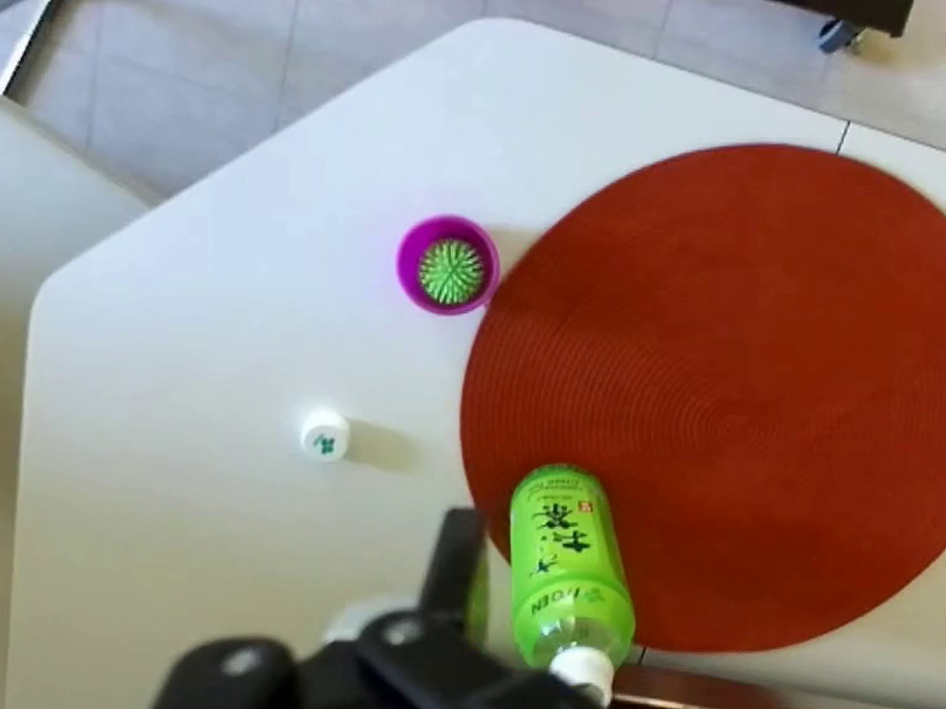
the magenta cup located at (407, 265) ↔ the red placemat located at (759, 366) distance: 23.2 cm
true width of the magenta cup: 6.0 cm
